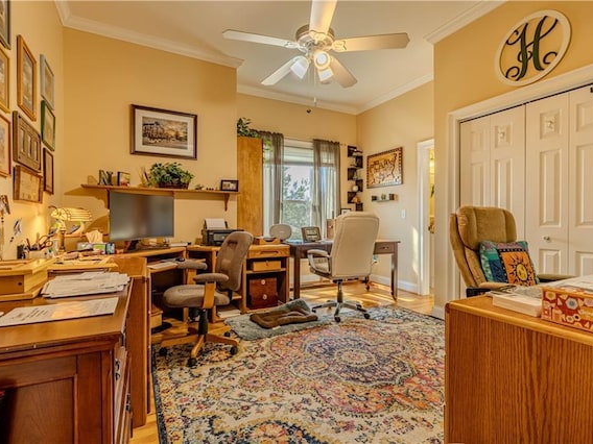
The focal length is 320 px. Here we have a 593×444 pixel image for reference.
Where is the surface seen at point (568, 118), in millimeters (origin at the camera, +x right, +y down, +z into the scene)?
(1956, -747, 2213)

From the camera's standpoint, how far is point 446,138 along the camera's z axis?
3.10 m

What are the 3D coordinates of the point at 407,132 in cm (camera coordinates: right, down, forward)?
(156, -125, 439)

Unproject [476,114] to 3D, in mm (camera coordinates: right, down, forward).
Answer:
(1626, -974, 2802)

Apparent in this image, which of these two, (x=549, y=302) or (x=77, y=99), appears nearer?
(x=549, y=302)

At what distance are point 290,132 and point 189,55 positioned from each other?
1784mm

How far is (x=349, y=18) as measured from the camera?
2859mm

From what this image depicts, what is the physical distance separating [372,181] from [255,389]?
3832 millimetres

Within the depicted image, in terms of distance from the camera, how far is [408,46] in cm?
331

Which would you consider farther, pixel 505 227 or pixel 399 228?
pixel 399 228

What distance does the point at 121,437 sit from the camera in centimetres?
100

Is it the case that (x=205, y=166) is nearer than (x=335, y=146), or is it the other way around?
(x=205, y=166)

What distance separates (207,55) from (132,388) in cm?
334

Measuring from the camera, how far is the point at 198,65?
3.59 m

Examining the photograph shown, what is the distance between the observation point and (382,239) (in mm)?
4859

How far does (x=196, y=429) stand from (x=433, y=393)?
4.33ft

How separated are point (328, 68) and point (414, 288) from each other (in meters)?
3.10

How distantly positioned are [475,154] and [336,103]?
274 cm

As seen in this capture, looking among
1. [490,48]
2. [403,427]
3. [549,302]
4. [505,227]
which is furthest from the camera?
[490,48]

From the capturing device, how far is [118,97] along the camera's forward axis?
10.5 feet

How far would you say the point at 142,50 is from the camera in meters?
3.30

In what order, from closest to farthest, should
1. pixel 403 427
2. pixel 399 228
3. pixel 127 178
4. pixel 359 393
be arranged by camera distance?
pixel 403 427
pixel 359 393
pixel 127 178
pixel 399 228

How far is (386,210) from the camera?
4.81m
